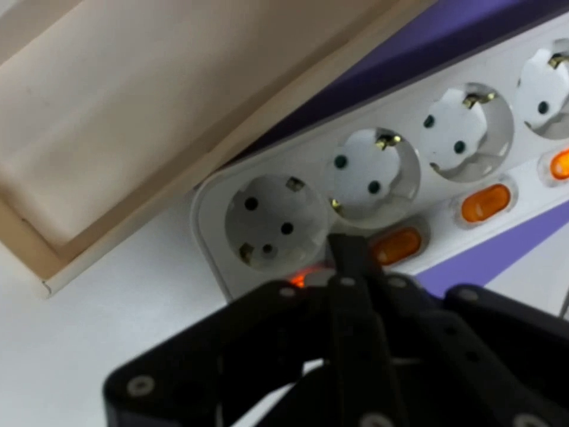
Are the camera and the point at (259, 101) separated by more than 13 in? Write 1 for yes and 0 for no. 0
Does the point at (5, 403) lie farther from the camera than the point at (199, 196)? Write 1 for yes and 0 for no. 1
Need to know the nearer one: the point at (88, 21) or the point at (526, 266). Pretty sure it's the point at (88, 21).
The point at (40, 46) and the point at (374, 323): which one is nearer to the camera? The point at (374, 323) is closest.
